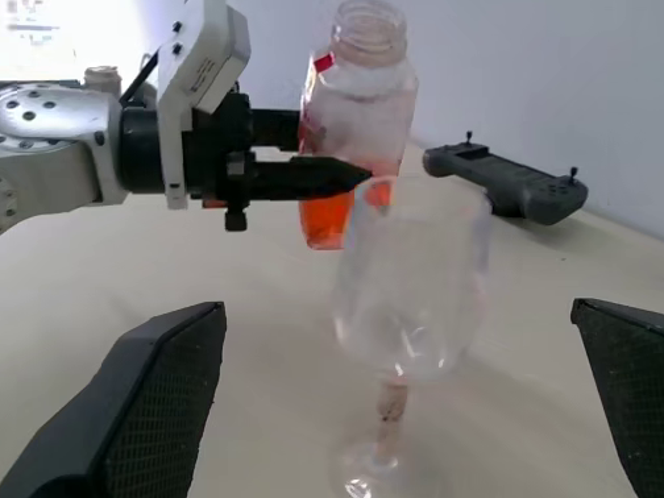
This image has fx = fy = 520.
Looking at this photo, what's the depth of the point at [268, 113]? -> approximately 34.2 centimetres
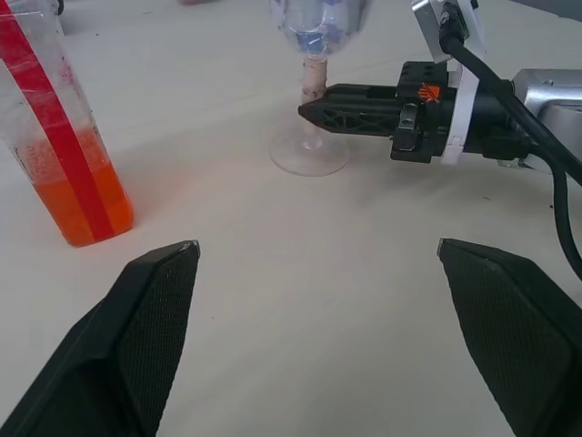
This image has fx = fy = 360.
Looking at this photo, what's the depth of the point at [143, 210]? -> approximately 24.5 centimetres
